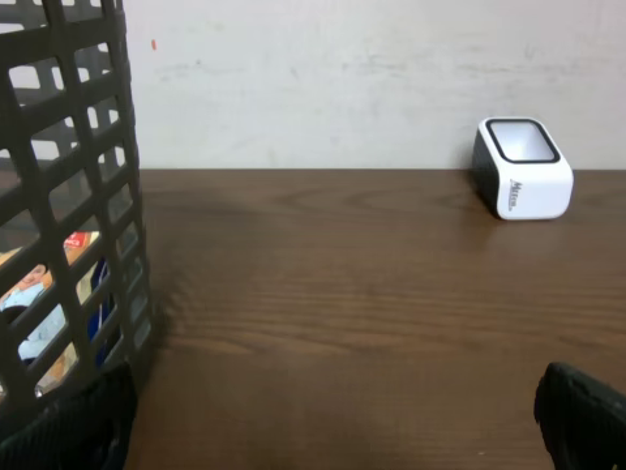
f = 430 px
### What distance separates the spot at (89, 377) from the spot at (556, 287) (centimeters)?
roughly 37 cm

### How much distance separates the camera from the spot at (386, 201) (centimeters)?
roughly 53 cm

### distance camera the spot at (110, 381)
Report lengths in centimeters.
roughly 9 cm

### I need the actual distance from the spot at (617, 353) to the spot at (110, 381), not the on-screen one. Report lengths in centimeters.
roughly 36 cm

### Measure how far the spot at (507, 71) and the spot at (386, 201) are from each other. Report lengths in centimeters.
roughly 24 cm

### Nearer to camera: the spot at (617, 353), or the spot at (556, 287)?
the spot at (617, 353)

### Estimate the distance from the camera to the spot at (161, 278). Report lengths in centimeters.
roughly 40 cm

